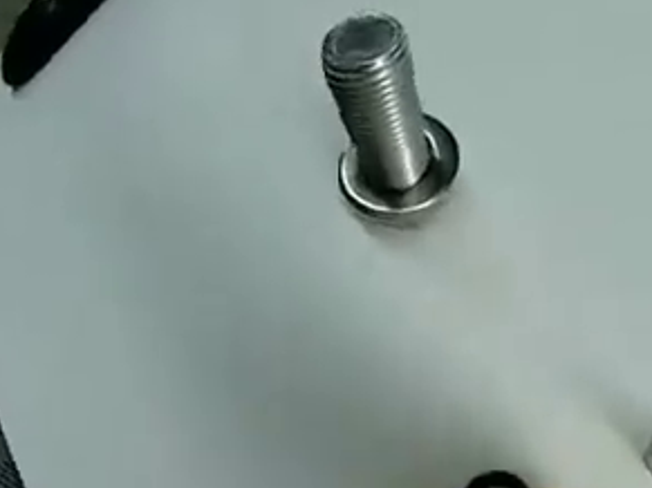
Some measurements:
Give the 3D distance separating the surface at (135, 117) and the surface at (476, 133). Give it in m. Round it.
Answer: 0.16
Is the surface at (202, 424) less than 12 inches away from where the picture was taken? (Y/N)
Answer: Y
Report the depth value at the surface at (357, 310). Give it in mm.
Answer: 141
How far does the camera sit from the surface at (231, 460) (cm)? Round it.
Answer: 14
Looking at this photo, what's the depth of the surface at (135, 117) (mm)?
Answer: 211
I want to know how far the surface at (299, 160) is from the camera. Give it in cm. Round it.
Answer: 17
